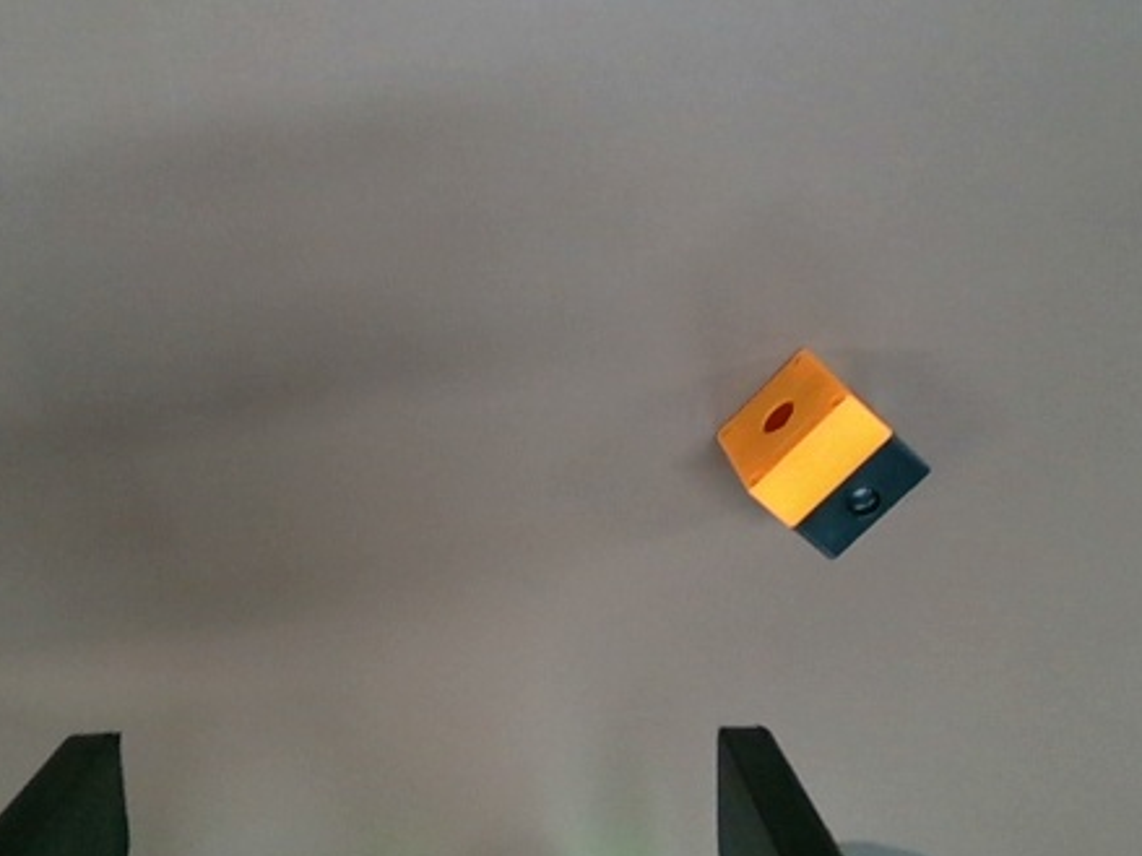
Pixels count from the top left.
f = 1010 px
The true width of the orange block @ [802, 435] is 7.0 cm.
